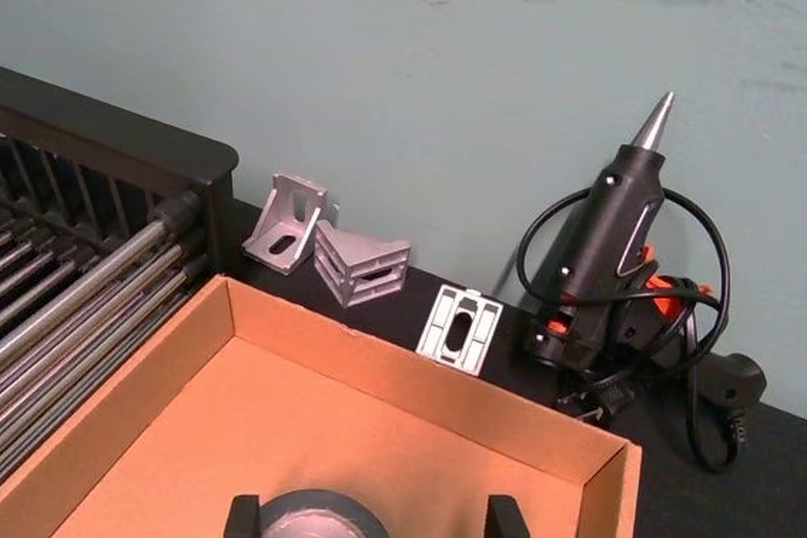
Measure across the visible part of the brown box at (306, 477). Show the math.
True size ≈ 22.7 cm
Opposite edges: (10, 478), (637, 476)
Size in pixels = √((637 − 10)² + (478 − 476)²) = 627 px
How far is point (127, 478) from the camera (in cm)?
23.7
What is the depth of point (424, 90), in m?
0.283
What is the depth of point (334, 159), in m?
0.335
